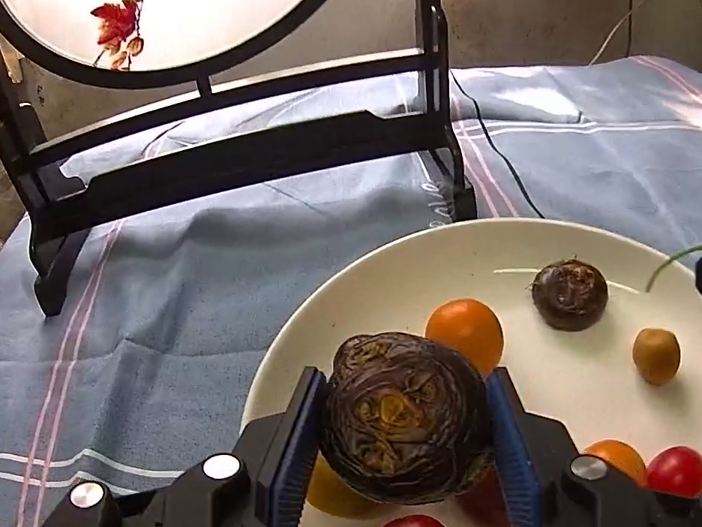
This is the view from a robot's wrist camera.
If this photo were printed on thin paper and viewed from the back against a light, which side would the black stand at pixel 62,204 be on, right or left?
right
If the image were mirrored left to right before planning, on which side, left or right, would the black stand at pixel 62,204 appear?
right
